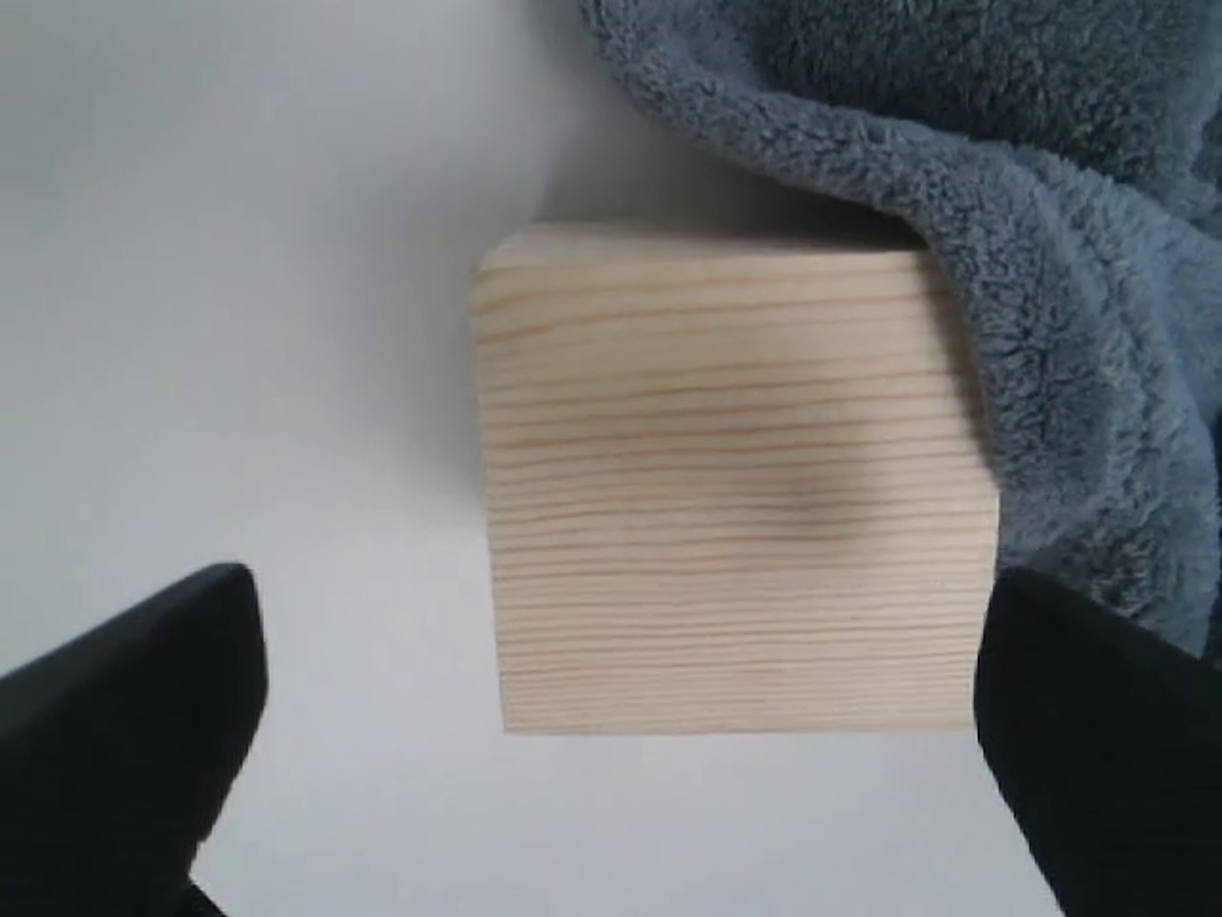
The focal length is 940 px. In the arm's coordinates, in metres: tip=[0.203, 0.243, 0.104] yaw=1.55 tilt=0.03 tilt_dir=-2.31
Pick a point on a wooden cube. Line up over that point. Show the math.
Wooden cube: at (736, 503)
Spot straight below the gripper: (621, 565)
Gap right in the image ≈ 0.017 m
Gap up in the image ≈ 0.011 m
Image right, in the arm's axes = (cos(yaw), sin(yaw)) = (cos(1.55), sin(1.55)) = (0.021, 1.000)
Image up, in the arm's axes = (-sin(yaw), cos(yaw)) = (-1.000, 0.021)
Move = gap right · image right + gap up · image up = 0.017 · (0.021, 1.000) + 0.011 · (-1.000, 0.021) = (-0.011, 0.017) m
Goal = tip + move = (0.203, 0.243) + (-0.011, 0.017) = (0.192, 0.260) m
Length of the move = √((-0.011)² + 0.017²) = 0.02025 m
Lined up already (within 0.02 m)? 0.02025 ≥ 0.02, so no
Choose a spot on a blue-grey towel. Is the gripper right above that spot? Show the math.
Blue-grey towel: at (991, 153)
Spot straight below the gripper: (621, 565)
Gap right in the image ≈ 0.051 m
Gap up in the image ≈ 0.064 m
Image right, in the arm's axes = (cos(yaw), sin(yaw)) = (cos(1.55), sin(1.55)) = (0.021, 1.000)
Image up, in the arm's axes = (-sin(yaw), cos(yaw)) = (-1.000, 0.021)
Move = gap right · image right + gap up · image up = 0.051 · (0.021, 1.000) + 0.064 · (-1.000, 0.021) = (-0.063, 0.052) m
Goal = tip + move = (0.203, 0.243) + (-0.063, 0.052) = (0.140, 0.295) m
Length of the move = √((-0.063)² + 0.052²) = 0.082 m
Lined up (within 0.02 m)? 0.082 ≥ 0.02, so no
